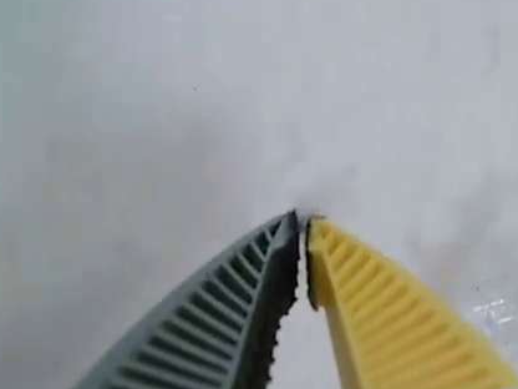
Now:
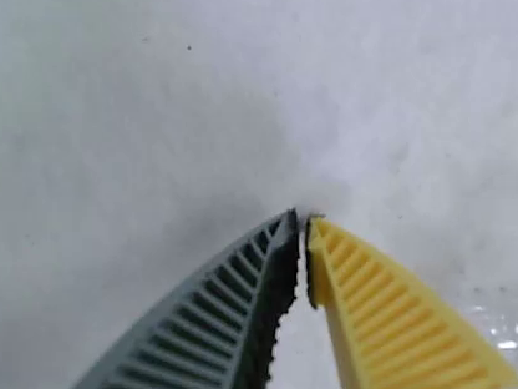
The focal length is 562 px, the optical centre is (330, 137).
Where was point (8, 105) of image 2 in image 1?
[39, 123]
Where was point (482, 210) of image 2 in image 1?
[413, 221]
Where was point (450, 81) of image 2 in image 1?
[387, 123]
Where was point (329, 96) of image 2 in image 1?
[294, 129]
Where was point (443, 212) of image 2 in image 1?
[383, 222]
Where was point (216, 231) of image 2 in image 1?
[198, 230]
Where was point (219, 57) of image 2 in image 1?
[210, 97]
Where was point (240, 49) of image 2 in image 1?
[227, 91]
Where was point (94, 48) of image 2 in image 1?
[113, 84]
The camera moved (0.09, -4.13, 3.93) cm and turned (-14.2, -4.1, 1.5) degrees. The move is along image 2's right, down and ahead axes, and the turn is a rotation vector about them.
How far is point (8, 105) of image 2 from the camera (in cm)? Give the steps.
In image 1: (39, 123)
Lens distortion: small
With the camera's turn undone = (39, 123) rotated by (14.2, 4.1, -1.5) degrees = (77, -10)
Parallax in y = -10 − 105 = -115 px
Pixels from centre = -10 − 137 = -147 px
Depth = (focal length × move down − pixels from centre × move ahead) / parallax = (562 × (-4.13) − (-147) × 3.93) / (-115) = (-2321.06 − (-577.71)) / (-115) = -1743.35 / (-115) = 15.2 cm
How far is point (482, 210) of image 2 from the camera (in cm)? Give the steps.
In image 1: (413, 221)
Lens distortion: small
With the camera's turn undone = (413, 221) rotated by (14.2, 4.1, -1.5) degrees = (455, 78)
Parallax in y = 78 − 210 = -132 px
Pixels from centre = 78 − 137 = -59 px
Depth = (focal length × move down − pixels from centre × move ahead) / parallax = (562 × (-4.13) − (-59) × 3.93) / (-132) = (-2321.06 − (-231.87)) / (-132) = -2089.19 / (-132) = 15.8 cm
